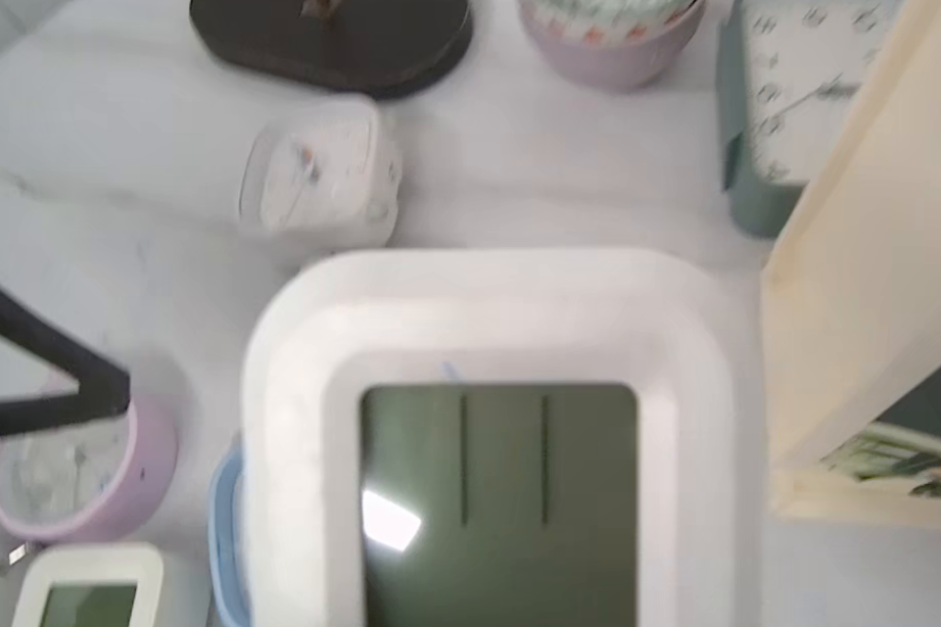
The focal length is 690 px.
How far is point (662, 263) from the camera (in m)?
0.072
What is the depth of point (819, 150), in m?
0.362
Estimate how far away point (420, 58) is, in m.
0.451
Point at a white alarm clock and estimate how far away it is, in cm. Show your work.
Location: (324, 164)
Opposite edges: (240, 193), (401, 164)
Size in the image = √((401 - 240)² + (193 - 164)²) = 164 px
Real size ≈ 9.5 cm
Depth = focal length · real size / size in the image = 690 · 9.5 / 164 = 40.0 cm
